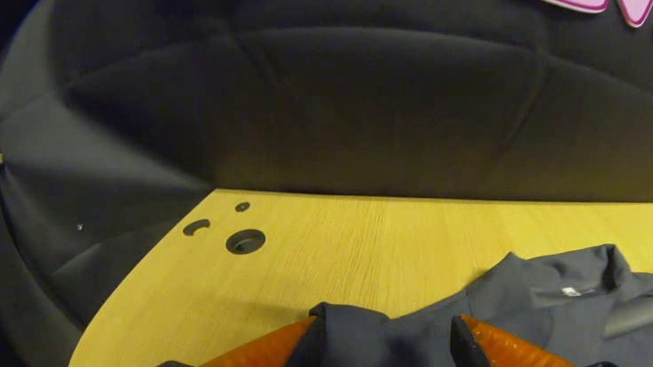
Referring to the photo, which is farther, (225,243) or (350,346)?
(225,243)

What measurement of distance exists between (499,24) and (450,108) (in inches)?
4.83

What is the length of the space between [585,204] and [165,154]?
2.363ft

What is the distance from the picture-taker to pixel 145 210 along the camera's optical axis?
0.476 metres

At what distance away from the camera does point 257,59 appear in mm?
291

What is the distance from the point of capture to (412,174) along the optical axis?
14.64 inches

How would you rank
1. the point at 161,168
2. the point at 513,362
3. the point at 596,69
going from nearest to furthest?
1. the point at 513,362
2. the point at 596,69
3. the point at 161,168

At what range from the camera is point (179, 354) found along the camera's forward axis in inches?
8.19

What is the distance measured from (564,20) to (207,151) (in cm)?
50.6

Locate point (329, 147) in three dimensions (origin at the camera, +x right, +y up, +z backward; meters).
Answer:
(0.002, 0.053, -0.368)

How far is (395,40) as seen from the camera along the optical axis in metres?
0.246

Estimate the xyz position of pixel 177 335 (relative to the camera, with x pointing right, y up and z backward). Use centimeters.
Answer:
(-16.9, -17.2, -23.0)

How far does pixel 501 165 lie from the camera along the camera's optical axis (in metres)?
0.322

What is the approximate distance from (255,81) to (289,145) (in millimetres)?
110

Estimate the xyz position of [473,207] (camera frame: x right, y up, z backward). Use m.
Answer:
(0.213, -0.039, -0.374)

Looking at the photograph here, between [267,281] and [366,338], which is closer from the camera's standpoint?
[366,338]

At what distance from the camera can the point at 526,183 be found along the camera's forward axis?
33.2cm

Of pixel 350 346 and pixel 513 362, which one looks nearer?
pixel 513 362

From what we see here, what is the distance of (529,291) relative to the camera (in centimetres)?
19.7

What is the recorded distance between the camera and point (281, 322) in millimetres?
247

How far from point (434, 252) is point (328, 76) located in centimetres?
25.8

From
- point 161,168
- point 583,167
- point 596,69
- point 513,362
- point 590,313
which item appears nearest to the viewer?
point 513,362

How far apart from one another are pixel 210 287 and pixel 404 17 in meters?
0.387
